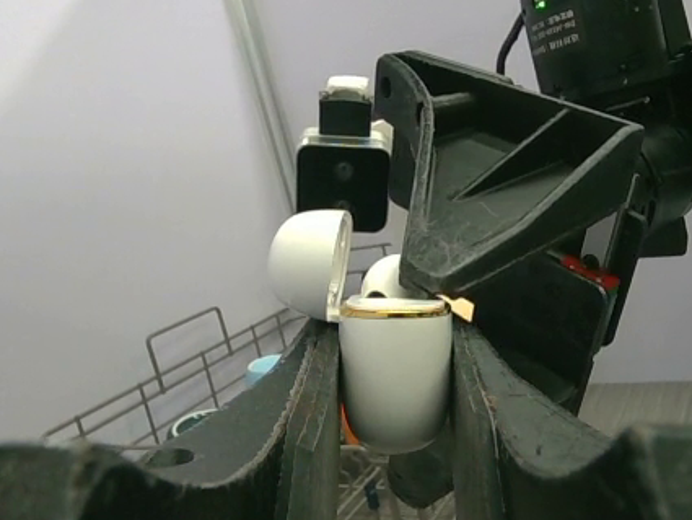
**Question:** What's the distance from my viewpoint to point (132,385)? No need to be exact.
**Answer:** Point (132,385) is at a depth of 0.80 metres.

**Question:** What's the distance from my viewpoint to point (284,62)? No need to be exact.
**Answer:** Point (284,62) is at a depth of 1.02 metres.

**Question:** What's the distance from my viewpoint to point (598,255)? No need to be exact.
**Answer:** Point (598,255) is at a depth of 0.20 metres.

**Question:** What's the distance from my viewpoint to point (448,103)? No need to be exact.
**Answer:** Point (448,103) is at a depth of 0.20 metres.

